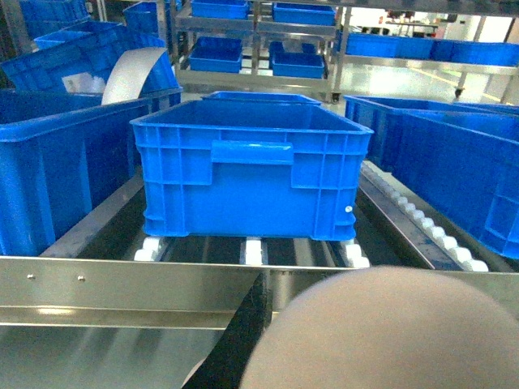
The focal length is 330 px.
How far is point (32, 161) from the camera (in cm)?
36.5
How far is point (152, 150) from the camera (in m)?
0.41
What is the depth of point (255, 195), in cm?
44.6
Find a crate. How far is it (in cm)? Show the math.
Position in the image: (233, 168)
Edge pixels: (142, 166), (358, 172)
Size in the image = sqrt((358 - 142)**2 + (172 - 166)**2) = 216 px
True size ~ 28.4 cm
Distance = focal length * true size / size in the image = 330 * 28.4 / 216 = 43.4 cm
